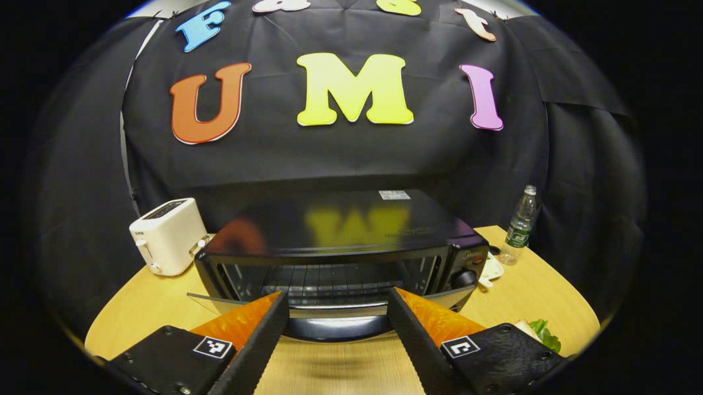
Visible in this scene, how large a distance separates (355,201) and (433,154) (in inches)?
15.28

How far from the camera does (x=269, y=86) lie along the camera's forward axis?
0.479m

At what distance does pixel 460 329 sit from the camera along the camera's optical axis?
0.256ft

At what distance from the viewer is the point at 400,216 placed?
0.811ft

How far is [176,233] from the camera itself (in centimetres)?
34.6

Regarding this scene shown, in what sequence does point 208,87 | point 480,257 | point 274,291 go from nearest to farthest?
point 480,257 < point 274,291 < point 208,87

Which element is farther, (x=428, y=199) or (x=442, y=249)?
(x=428, y=199)

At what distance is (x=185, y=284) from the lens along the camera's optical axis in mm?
309

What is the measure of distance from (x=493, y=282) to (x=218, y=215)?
2.415 ft

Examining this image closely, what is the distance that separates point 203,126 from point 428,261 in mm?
663

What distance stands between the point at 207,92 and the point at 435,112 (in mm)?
683

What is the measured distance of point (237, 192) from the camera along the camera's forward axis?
534mm

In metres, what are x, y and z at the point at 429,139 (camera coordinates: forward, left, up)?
(0.565, -0.226, 0.194)

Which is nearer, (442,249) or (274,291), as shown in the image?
(442,249)

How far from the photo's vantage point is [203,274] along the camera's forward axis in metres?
0.166

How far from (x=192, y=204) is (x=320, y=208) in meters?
0.402

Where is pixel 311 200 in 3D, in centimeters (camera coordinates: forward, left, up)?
(31.3, 6.0, -0.5)

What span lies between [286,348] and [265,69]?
0.720 metres

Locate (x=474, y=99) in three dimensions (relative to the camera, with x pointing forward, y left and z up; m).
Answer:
(0.534, -0.400, 0.368)

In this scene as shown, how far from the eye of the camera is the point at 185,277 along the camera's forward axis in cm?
32.9

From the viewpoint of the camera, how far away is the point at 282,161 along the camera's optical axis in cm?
53.4

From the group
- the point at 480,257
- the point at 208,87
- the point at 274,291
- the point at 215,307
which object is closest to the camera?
the point at 215,307

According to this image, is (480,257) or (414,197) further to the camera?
(414,197)
